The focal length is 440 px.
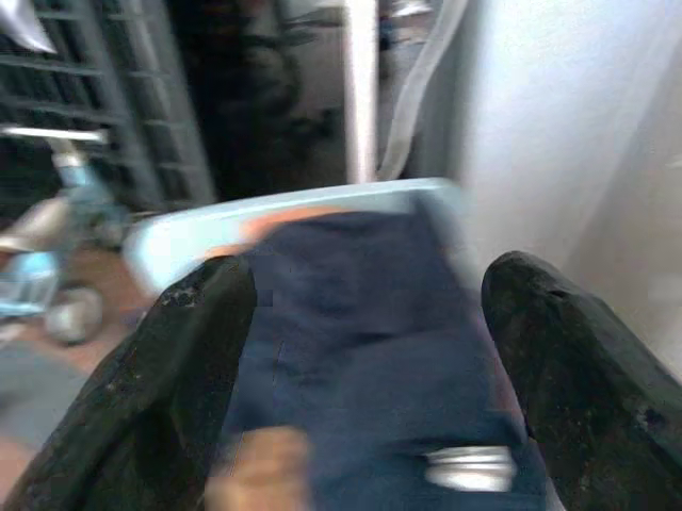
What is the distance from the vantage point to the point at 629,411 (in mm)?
58

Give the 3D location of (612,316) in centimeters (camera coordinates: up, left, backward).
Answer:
(-1.0, -4.3, -7.0)

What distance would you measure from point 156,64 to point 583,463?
1136 mm

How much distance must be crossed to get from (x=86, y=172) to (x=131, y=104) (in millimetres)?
246

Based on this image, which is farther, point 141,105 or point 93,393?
point 141,105

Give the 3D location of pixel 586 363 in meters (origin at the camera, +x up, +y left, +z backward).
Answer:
(-0.016, -0.036, -0.065)

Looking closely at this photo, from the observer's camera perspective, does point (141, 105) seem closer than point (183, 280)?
No

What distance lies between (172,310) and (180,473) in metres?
0.03

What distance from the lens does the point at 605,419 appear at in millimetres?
62

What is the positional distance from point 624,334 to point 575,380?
1.0 centimetres

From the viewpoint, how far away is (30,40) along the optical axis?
3.108ft

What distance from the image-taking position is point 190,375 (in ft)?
0.21

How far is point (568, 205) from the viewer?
87.7 centimetres

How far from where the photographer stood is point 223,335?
0.08 m

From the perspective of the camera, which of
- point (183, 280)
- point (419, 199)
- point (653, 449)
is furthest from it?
point (419, 199)

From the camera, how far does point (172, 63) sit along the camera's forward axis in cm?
98.3

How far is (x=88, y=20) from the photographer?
2.997ft

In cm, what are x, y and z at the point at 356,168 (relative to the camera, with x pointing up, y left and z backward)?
(17.6, -2.0, -88.4)

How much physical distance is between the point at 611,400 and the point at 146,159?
3.900ft

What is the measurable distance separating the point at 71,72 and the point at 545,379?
1.23m

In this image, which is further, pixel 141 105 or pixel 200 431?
pixel 141 105

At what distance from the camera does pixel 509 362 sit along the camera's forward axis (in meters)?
0.09

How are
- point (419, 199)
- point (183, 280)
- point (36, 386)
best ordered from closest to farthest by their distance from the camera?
point (183, 280)
point (419, 199)
point (36, 386)
